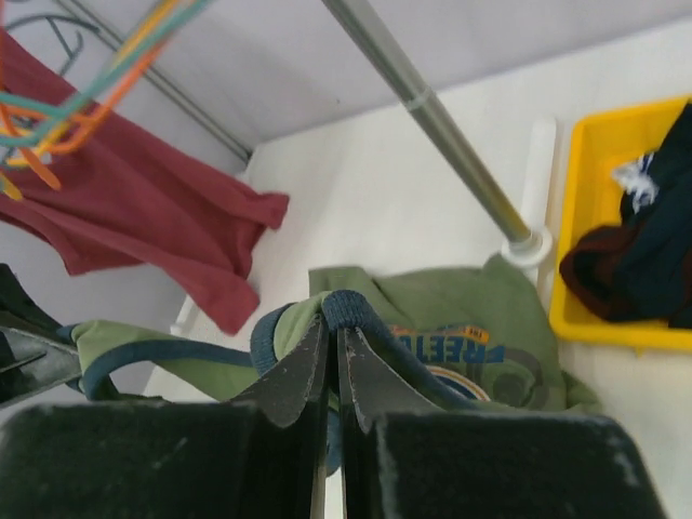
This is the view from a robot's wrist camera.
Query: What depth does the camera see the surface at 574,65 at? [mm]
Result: approximately 563 millimeters
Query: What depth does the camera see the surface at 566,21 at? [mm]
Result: approximately 550 millimeters
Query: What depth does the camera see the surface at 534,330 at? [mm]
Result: approximately 393 millimeters
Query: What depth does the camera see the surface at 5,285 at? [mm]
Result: approximately 309 millimeters
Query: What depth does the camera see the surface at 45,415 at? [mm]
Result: approximately 34 millimeters
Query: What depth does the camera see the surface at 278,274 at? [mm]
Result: approximately 731 millimeters
